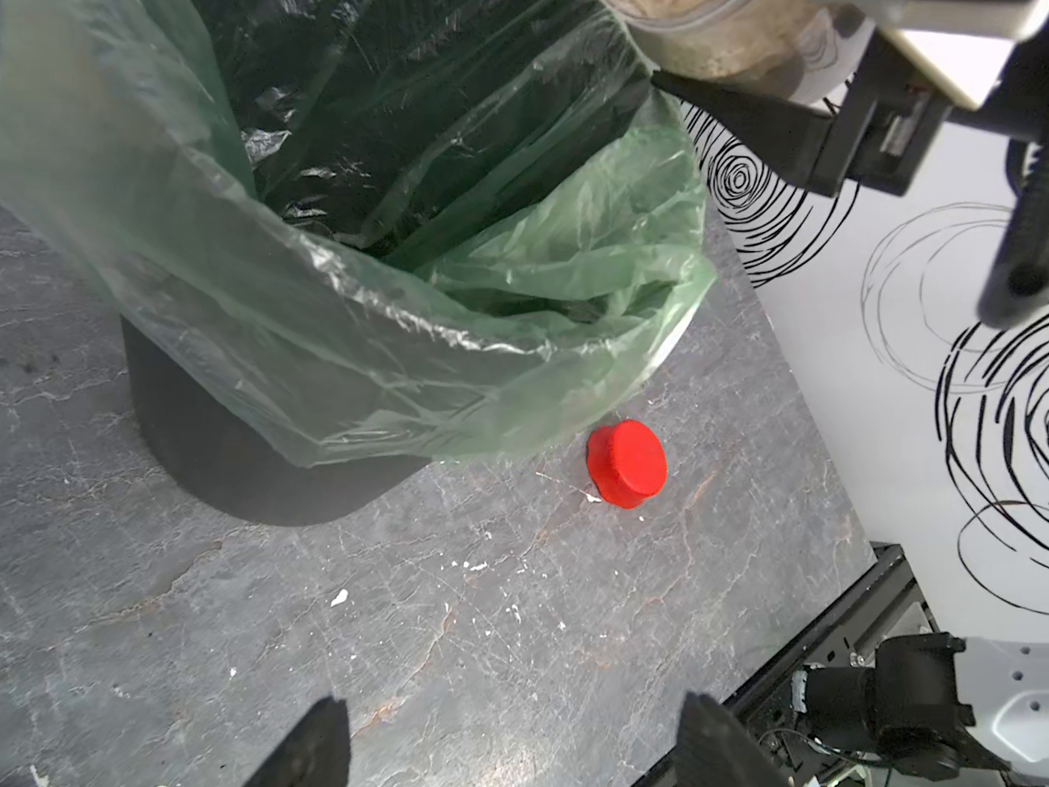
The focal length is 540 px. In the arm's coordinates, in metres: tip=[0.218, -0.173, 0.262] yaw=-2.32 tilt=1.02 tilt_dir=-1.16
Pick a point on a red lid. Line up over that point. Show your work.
Red lid: pixel (626, 461)
Spot straight below the gripper: (253, 685)
Offset right in the picture ≈ 0.259 m
Offset up in the picture ≈ 0.156 m
Picture right, in the arm's axes = (cos(yaw), sin(yaw)) = (cos(-2.32), sin(-2.32)) = (-0.681, -0.732)
Picture up, in the arm's axes = (-sin(yaw), cos(yaw)) = (0.732, -0.681)
Move = offset right × picture right + offset up × picture up = 0.259 × (-0.681, -0.732) + 0.156 × (0.732, -0.681) = (-0.062, -0.296) m
Goal = tip + move = (0.218, -0.173) + (-0.062, -0.296) = (0.156, -0.469) m
Distance to move = √((-0.062)² + (-0.296)²) = 0.302 m
Lined up already (within 0.02 m)? 0.302 ≥ 0.02, so no
